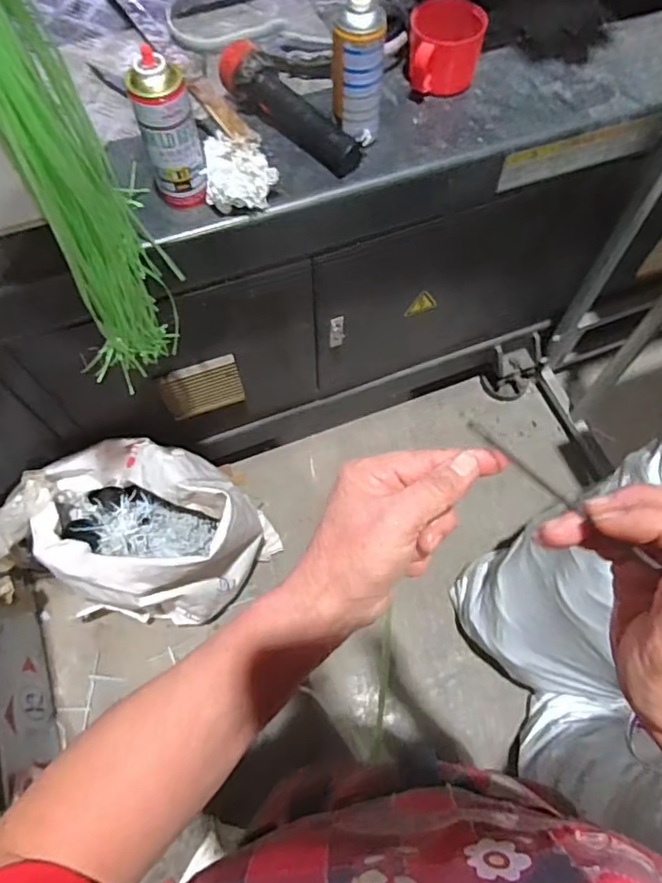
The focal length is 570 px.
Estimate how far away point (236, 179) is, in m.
0.722
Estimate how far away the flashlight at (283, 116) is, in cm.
78.7
